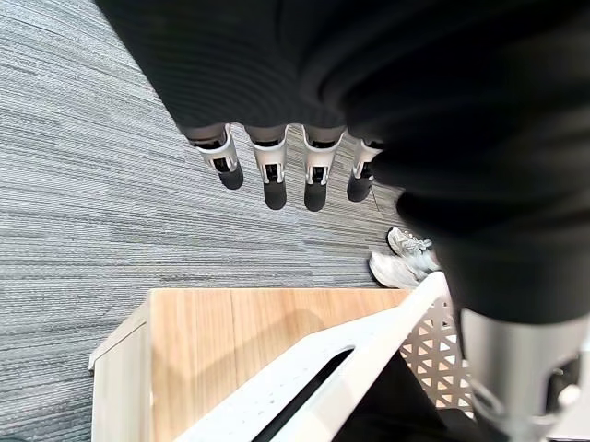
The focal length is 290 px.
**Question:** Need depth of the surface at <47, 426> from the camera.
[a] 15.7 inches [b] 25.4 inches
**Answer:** a

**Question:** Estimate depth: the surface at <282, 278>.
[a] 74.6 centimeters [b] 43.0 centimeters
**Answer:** a

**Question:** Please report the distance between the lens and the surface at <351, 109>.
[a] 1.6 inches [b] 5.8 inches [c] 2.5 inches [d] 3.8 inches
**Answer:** c

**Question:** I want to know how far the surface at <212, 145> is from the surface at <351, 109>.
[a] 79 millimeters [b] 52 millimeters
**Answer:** a

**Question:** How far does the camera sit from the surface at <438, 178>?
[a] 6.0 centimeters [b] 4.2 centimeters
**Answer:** a

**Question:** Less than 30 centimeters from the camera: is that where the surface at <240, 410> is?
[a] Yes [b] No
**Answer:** a

